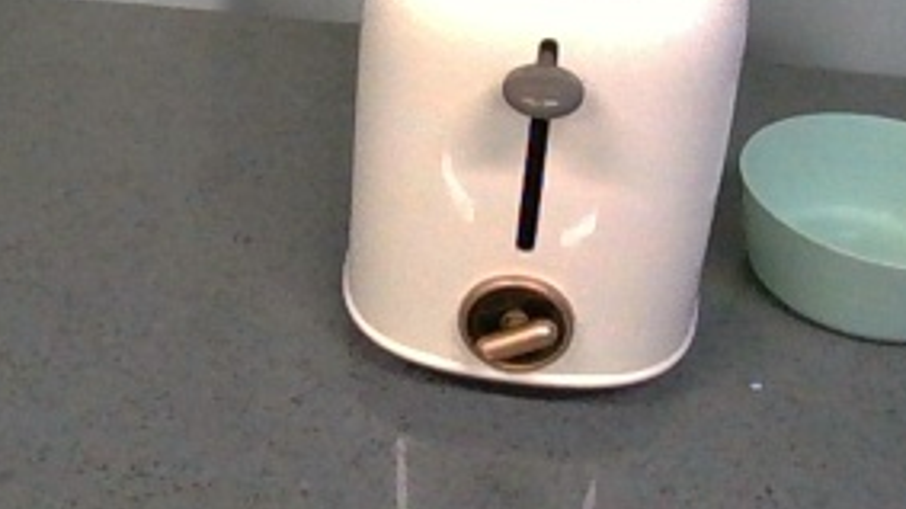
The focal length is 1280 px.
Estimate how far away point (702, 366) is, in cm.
48.9
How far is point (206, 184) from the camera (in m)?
0.60
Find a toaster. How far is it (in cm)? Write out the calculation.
Pixel: (549, 72)
Endpoints: (358, 72), (727, 118)
Size in the image = √((727 - 358)² + (118 - 72)²) = 372 px
True size ≈ 11.9 cm
Distance = focal length × true size / size in the image = 1280 × 11.9 / 372 = 40.9 cm
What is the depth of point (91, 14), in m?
0.77
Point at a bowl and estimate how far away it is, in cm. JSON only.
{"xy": [891, 232], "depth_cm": 57.2}
